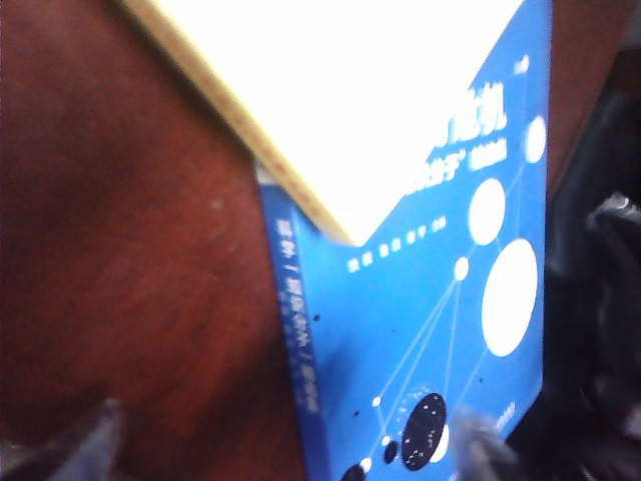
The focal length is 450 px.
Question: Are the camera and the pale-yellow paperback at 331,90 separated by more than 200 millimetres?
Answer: no

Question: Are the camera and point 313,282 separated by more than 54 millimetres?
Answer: yes

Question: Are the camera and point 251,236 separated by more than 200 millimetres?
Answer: no

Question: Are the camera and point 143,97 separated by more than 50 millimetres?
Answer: yes

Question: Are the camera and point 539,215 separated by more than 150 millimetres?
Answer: yes

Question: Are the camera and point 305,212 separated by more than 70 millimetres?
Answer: yes

